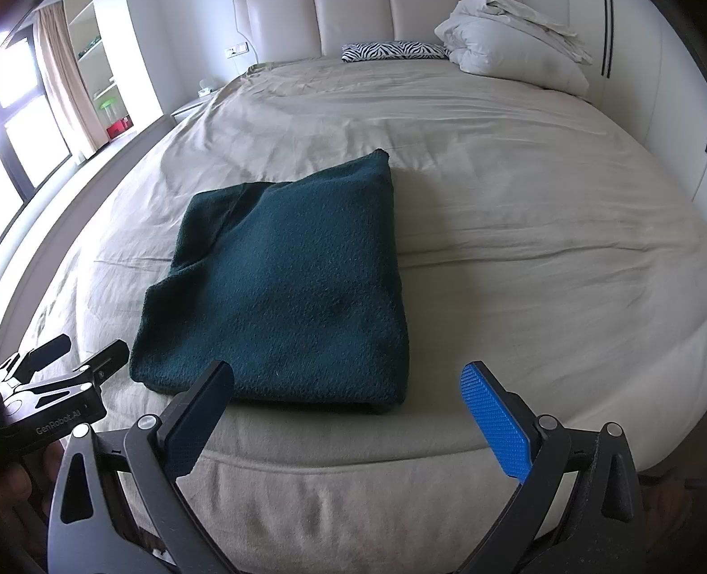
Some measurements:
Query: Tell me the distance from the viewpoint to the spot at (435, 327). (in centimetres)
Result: 24.6 cm
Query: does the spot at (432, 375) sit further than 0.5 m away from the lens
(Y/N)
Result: N
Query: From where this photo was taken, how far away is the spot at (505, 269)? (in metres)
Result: 0.277 m
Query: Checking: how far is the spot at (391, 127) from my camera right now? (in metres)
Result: 0.507 m
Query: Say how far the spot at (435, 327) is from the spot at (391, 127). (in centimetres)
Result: 44.9 cm
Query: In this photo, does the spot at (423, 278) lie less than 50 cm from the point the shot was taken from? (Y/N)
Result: Y
